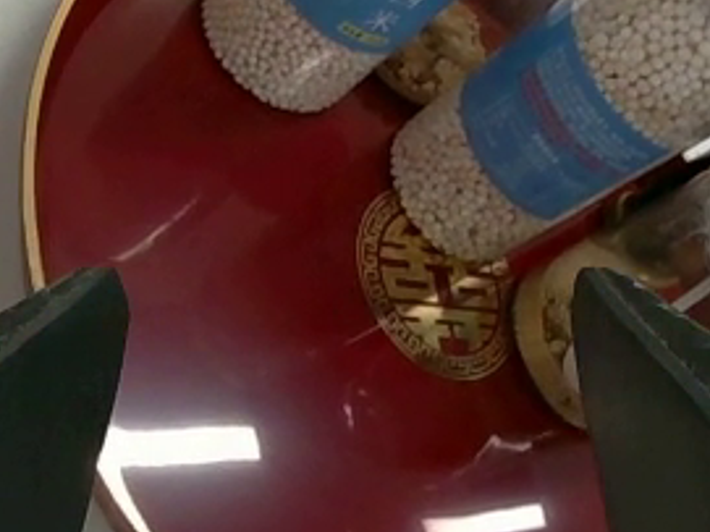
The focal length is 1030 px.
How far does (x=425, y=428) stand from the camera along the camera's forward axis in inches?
12.50

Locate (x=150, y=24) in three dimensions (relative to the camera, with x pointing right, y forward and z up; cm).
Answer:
(-6.4, 31.4, 7.5)

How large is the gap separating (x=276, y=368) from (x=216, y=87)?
9.2 centimetres

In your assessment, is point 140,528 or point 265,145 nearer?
point 140,528

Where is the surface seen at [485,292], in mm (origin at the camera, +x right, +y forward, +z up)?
(46, 357, -9)

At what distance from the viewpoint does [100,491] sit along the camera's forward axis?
235 mm

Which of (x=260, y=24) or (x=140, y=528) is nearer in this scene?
(x=140, y=528)

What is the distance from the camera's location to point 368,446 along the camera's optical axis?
0.992 feet

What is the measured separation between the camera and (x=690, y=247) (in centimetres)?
30.3

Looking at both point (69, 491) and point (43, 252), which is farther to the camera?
point (43, 252)

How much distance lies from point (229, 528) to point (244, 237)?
0.085m

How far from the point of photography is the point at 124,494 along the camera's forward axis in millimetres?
232

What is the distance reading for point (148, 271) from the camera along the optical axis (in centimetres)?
28.1

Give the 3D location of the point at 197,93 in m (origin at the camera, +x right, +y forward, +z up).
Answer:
(-0.049, 0.316, 0.054)

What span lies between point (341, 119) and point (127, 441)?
0.141 metres

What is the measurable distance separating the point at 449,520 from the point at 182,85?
0.506 ft

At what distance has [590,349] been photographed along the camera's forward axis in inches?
5.43

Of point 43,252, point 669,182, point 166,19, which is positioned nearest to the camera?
point 43,252

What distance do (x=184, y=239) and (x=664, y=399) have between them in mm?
207

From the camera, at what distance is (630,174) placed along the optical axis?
0.302m

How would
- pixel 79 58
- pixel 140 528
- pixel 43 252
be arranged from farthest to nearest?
pixel 79 58 > pixel 43 252 > pixel 140 528

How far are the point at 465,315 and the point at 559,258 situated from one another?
40 mm

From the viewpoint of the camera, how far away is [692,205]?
12.10 inches
